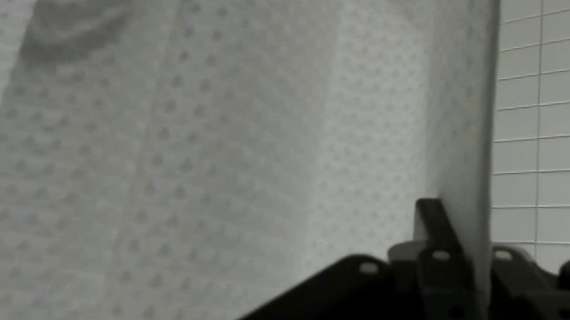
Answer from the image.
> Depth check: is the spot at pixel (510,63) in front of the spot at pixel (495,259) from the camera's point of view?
Nope.
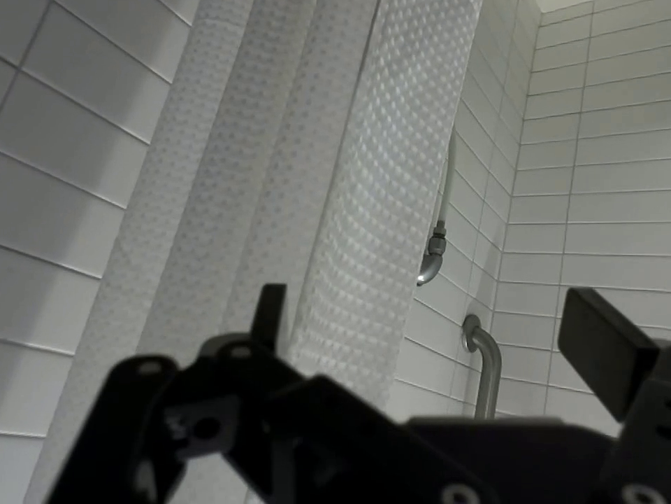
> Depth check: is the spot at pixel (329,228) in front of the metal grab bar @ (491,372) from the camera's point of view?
Yep.
